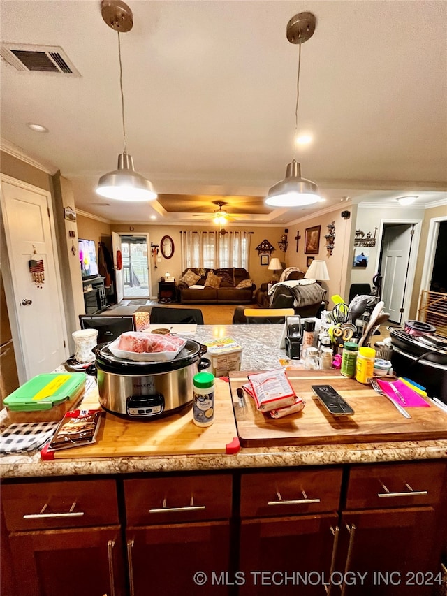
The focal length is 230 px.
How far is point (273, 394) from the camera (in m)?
0.854
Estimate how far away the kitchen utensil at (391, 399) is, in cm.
95.9
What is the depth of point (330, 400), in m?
0.900
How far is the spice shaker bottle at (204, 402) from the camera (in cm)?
78.1
